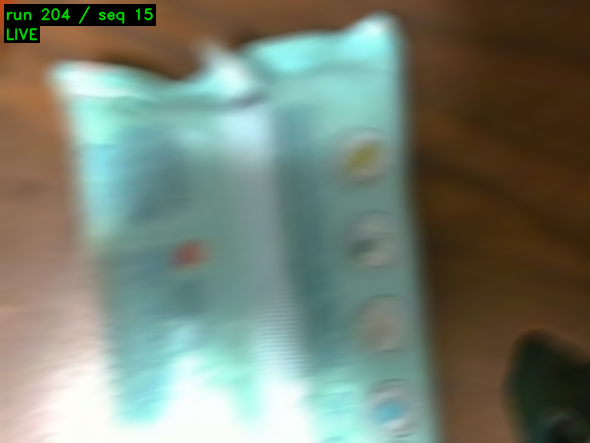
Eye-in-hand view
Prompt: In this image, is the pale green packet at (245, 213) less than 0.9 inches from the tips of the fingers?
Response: No

